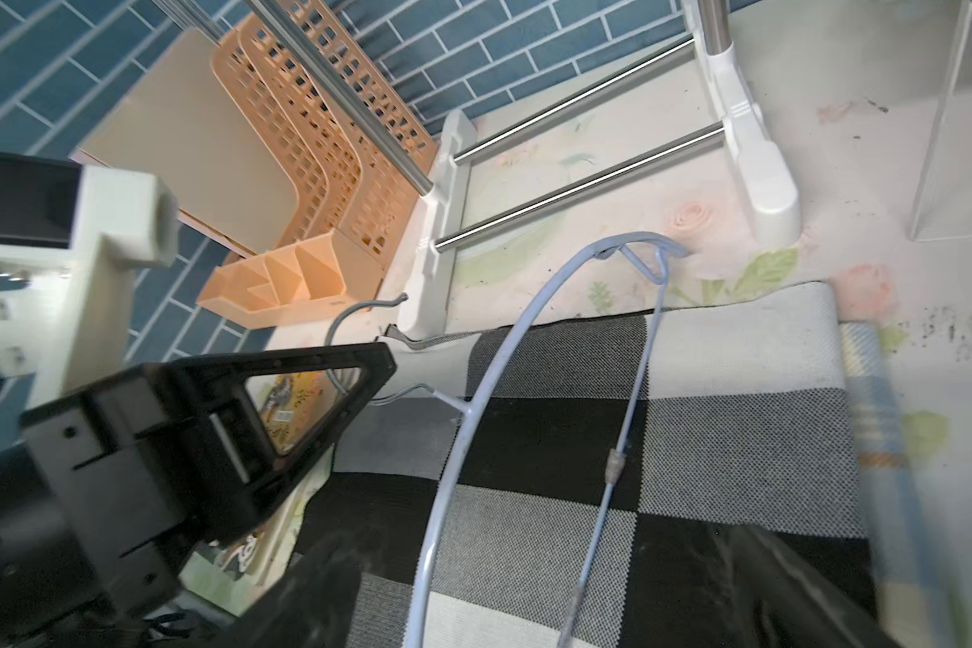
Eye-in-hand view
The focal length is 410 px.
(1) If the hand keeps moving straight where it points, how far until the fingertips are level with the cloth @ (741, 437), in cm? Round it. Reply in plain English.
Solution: Roughly 14 centimetres ahead of the tips.
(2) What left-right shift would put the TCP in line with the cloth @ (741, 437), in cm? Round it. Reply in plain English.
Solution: Estimate: 13 centimetres right.
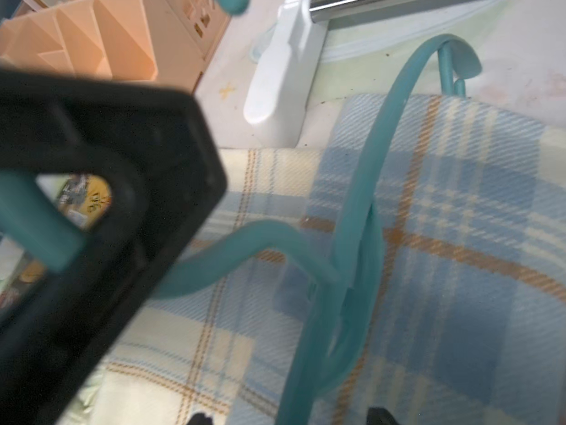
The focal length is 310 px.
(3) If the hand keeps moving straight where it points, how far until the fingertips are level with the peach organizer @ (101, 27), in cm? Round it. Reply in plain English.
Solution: Roughly 32 centimetres ahead of the tips.
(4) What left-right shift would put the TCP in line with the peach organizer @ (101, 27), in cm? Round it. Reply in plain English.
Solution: Estimate: 19 centimetres left.
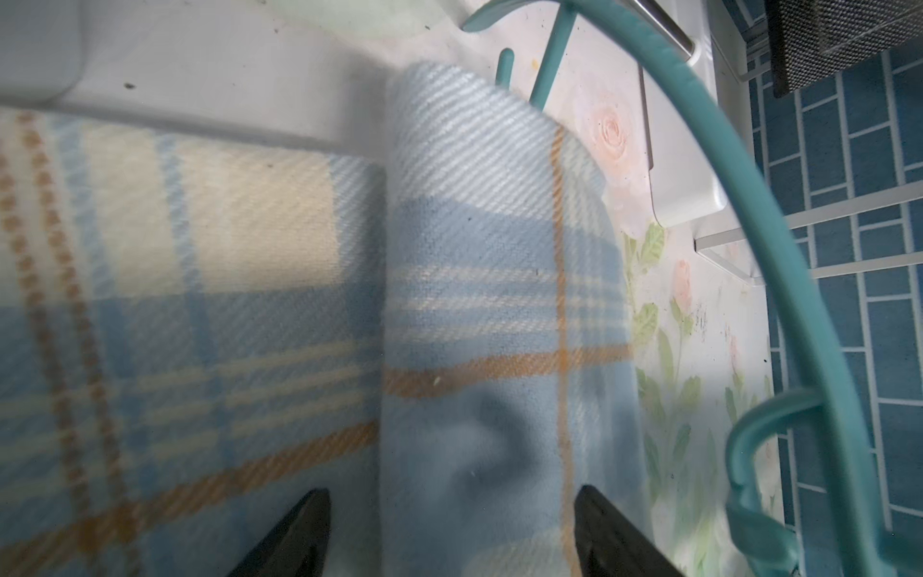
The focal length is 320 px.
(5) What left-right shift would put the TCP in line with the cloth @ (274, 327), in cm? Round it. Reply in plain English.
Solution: Estimate: 5 centimetres left.
